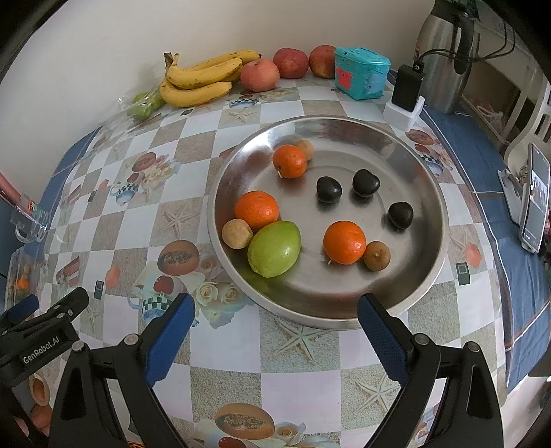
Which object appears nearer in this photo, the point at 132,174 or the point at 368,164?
the point at 368,164

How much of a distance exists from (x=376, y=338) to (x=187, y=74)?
1.527ft

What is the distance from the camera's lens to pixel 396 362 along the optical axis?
0.201 feet

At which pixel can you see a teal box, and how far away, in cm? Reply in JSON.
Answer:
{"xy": [362, 72], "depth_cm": 23.4}

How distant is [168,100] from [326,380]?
504 mm

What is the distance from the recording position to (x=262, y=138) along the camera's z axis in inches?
8.71

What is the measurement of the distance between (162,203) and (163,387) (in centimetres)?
21.2

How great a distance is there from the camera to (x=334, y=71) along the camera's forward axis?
0.309 m

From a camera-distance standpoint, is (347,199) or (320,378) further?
(347,199)

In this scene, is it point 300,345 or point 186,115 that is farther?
point 186,115

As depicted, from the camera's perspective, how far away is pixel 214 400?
0.457ft

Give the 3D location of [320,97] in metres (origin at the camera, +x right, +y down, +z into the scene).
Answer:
(0.076, -0.235, 0.294)

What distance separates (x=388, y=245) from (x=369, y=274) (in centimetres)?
3.6

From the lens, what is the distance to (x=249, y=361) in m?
0.154

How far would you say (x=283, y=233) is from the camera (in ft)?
0.544

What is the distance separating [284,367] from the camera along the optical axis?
149 mm

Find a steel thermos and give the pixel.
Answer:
[440,80]

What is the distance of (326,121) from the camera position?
222mm

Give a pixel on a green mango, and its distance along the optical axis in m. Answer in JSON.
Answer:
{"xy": [274, 249], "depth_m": 0.158}

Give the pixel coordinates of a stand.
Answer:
(509, 196)

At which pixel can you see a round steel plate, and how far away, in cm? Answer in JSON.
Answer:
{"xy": [413, 165], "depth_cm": 18.6}

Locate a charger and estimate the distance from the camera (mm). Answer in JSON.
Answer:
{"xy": [406, 90], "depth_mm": 198}

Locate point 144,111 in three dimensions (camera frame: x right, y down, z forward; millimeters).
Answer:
(-281, -270, 333)
